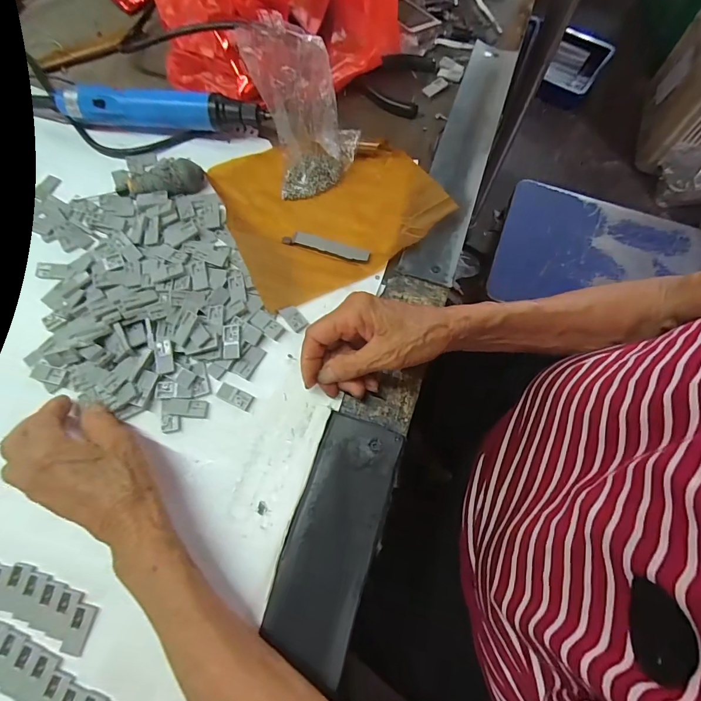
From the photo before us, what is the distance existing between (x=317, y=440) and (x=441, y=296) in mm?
167

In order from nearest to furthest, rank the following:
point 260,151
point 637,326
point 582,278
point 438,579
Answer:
point 637,326 < point 438,579 < point 260,151 < point 582,278

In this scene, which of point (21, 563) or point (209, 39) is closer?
point (21, 563)

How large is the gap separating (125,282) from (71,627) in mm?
258

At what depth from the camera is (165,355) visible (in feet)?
1.035

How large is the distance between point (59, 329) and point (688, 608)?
1.440 feet

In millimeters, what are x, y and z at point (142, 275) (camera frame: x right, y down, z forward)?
(-184, -67, 351)

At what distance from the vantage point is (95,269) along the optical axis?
1.162 ft

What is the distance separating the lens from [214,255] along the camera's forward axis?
0.359 metres

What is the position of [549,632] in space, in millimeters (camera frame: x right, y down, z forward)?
(106, 150, 212)

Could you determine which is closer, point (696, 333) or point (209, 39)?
point (696, 333)

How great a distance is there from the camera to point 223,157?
1.418ft

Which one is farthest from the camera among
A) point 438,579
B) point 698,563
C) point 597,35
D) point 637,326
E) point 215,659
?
point 597,35

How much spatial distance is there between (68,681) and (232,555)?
0.118 meters

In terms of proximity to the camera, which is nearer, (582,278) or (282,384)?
(282,384)

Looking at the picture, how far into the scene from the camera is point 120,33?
0.490 metres

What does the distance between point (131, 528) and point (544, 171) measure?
1574 millimetres

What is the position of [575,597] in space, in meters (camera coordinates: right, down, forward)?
(0.119, 0.130, 0.209)

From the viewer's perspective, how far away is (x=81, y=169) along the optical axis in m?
0.415

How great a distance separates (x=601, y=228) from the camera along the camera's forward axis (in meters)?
1.068

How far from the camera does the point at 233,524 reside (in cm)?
28.7

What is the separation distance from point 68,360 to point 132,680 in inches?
9.10

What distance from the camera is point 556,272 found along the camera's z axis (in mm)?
1009
